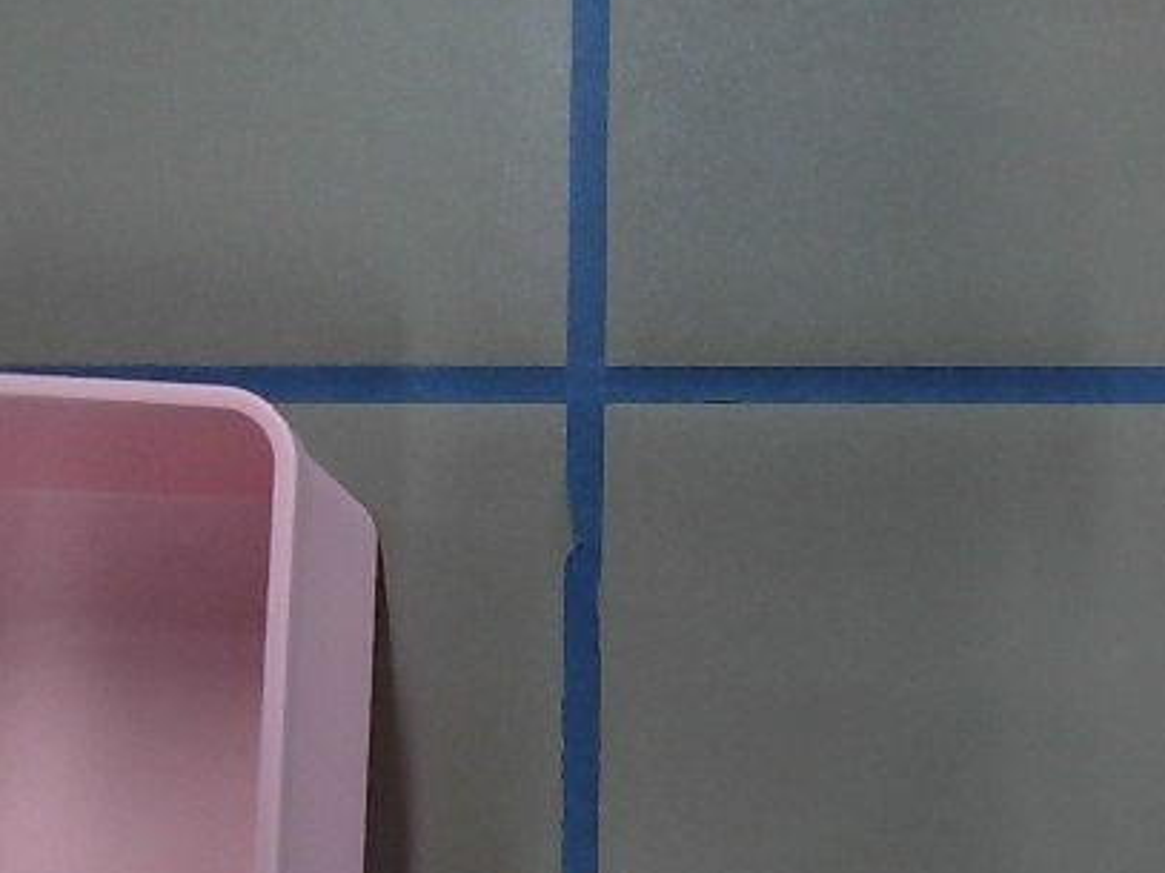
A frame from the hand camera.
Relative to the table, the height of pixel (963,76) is zero centimetres.
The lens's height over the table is thirty-five centimetres.
